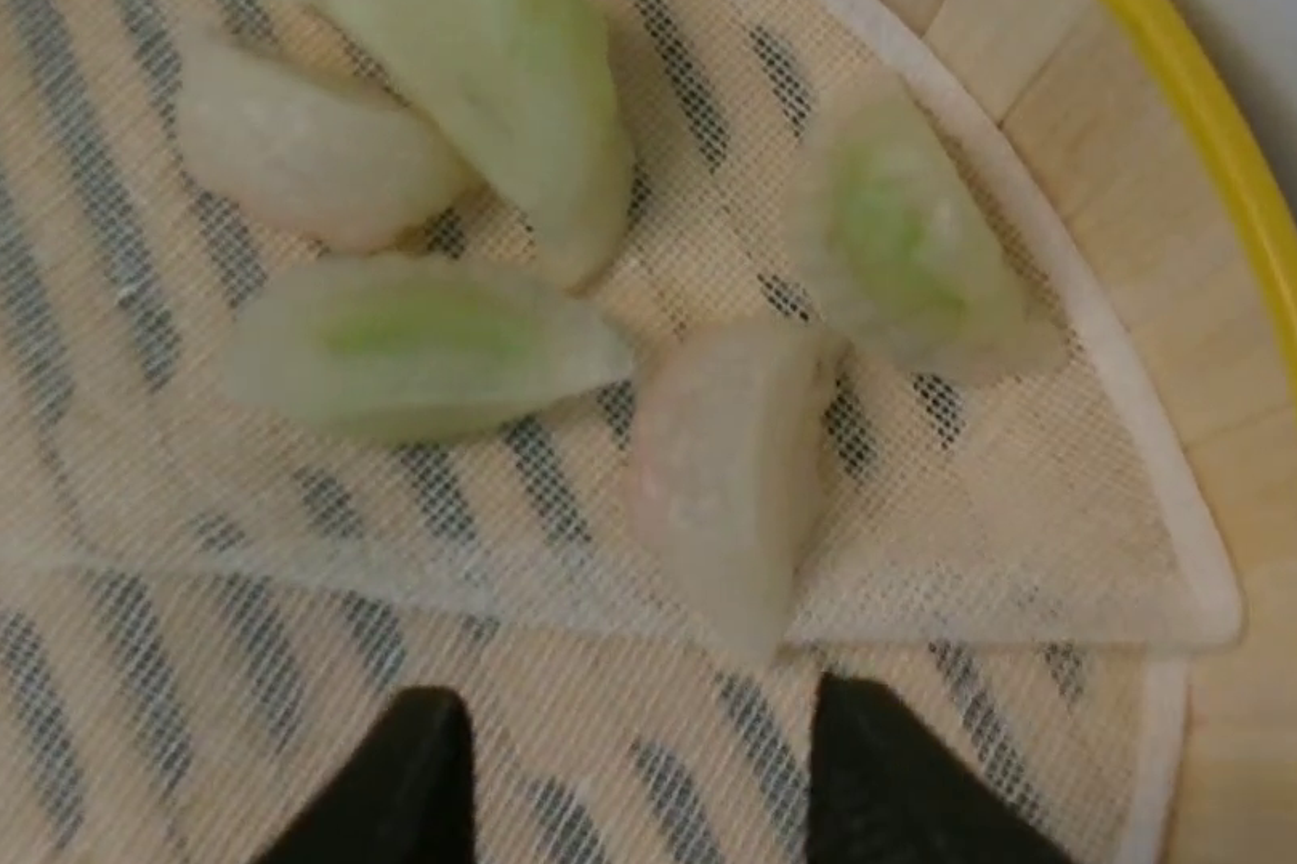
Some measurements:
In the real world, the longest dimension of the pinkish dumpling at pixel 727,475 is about 4.6 cm.
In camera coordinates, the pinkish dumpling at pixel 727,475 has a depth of 20.0 cm.
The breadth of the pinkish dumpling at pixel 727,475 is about 2.8 cm.
